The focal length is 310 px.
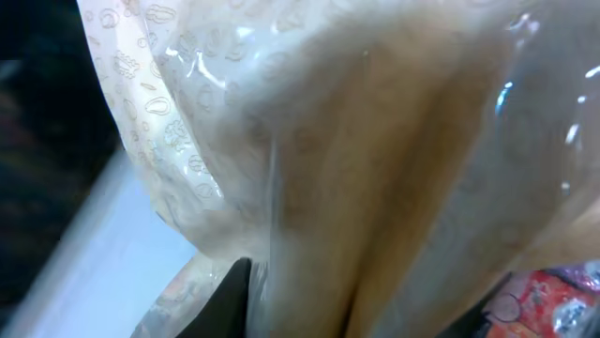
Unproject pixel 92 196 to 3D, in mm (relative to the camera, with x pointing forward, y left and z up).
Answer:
(378, 263, -34)

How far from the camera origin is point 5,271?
345 millimetres

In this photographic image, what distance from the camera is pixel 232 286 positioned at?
0.073 m

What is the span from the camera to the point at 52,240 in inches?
14.38

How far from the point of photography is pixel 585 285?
25.2 centimetres

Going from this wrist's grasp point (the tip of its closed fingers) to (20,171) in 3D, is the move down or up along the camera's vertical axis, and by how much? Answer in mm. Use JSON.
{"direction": "up", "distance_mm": 32}

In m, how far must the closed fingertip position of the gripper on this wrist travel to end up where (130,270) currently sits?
0.349

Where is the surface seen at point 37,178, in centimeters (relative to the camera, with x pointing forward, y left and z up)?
(35.3, 31.0, -1.1)

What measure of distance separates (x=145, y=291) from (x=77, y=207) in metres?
0.135

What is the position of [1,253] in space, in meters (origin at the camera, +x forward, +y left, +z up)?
(0.340, 0.339, -0.094)

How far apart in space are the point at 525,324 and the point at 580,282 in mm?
58

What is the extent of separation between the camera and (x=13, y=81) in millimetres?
348

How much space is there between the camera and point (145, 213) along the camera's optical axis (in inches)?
14.60

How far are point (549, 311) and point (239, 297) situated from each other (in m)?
0.312

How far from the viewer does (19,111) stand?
0.348 m

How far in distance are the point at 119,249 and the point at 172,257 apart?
0.066 meters

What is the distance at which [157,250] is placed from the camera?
1.203 ft

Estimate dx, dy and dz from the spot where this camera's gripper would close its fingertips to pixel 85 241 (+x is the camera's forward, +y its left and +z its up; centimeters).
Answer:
(27.3, 26.4, -5.4)

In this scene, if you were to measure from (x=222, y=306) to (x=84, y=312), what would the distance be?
40.2 cm

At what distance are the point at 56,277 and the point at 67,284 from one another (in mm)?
18

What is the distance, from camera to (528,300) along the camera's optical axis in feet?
0.897
